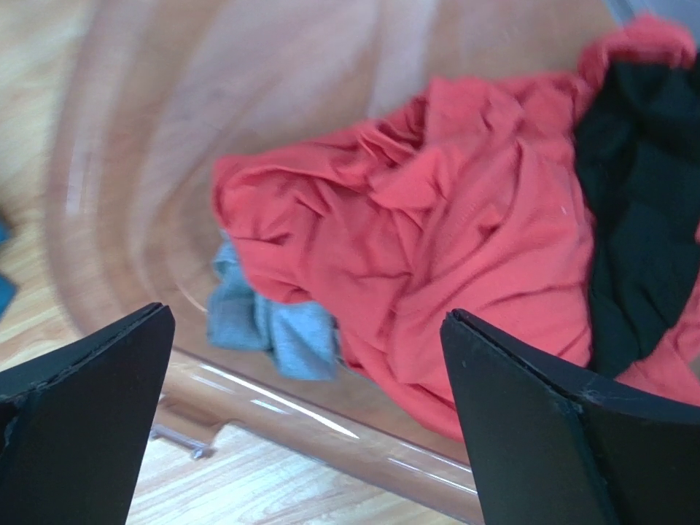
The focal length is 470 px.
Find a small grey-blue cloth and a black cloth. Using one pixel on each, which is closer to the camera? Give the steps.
Small grey-blue cloth: pixel (287, 330), depth ≈ 26.2 cm
Black cloth: pixel (670, 115), depth ≈ 23.3 cm
Depths: 23.3 < 26.2
Closer to the camera: black cloth
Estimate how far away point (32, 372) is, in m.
0.090
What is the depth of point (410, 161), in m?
0.249
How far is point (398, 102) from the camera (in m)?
0.324
